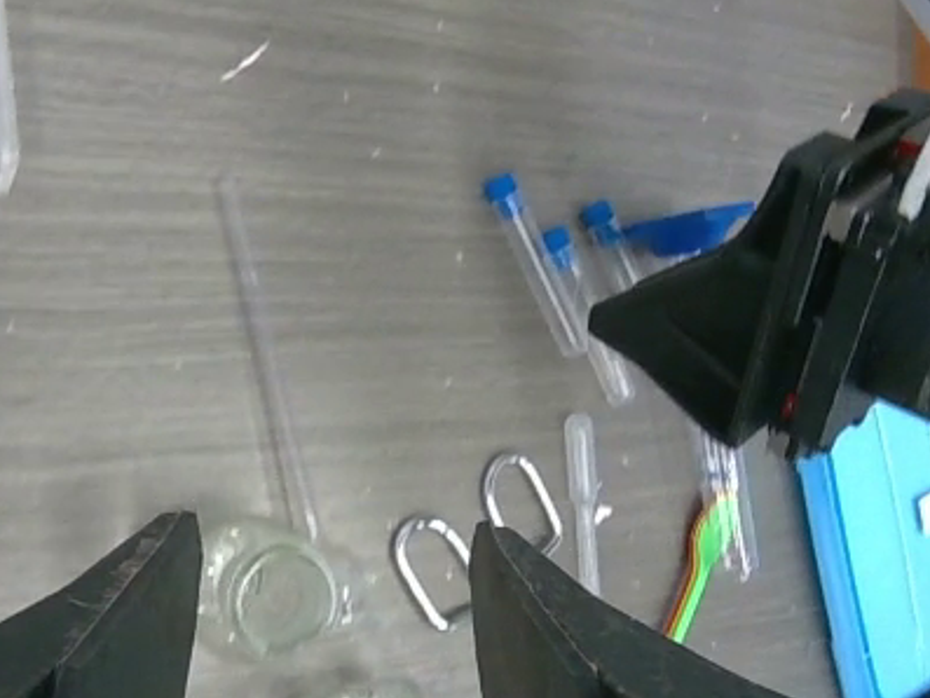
- How far away does the plastic pipette at (575,427) sit from the point where this was shot?
- Approximately 40.0 cm.
- Quick check: fingertips to the blue-capped test tube at (549,286), along the approach axis, how far?
- Close to 22.2 cm.
- Is the plastic pipette at (575,427) on the gripper's right or left side?
- Right, that's it.
- Estimate how far the blue-capped test tube at (549,286) sits to the left or right of the gripper tips.
- For the blue-capped test tube at (549,286): 9.0 cm right.
